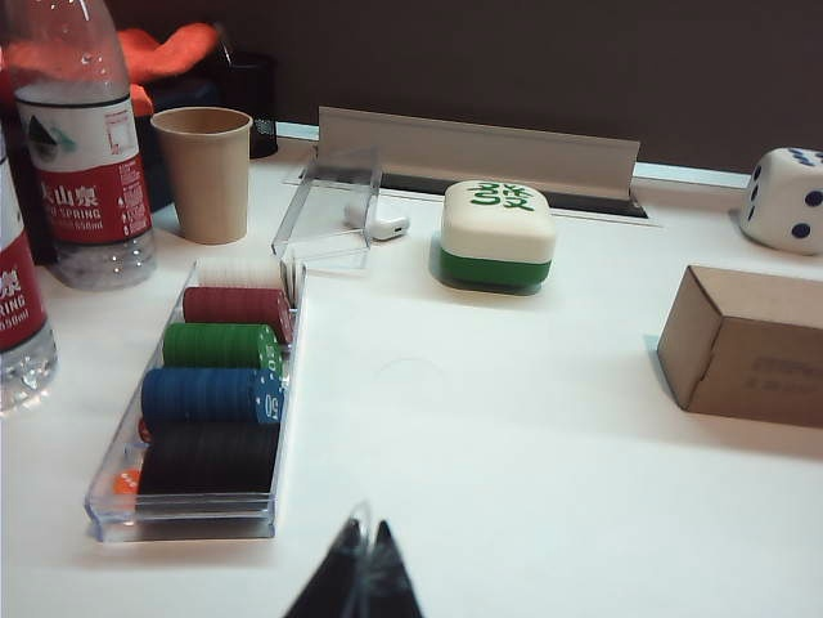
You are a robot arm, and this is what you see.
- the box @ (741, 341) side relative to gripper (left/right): right
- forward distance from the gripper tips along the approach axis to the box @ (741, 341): 21.5 centimeters
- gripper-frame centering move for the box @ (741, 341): right by 18.5 centimeters and down by 9.5 centimeters
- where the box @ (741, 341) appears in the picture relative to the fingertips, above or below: above
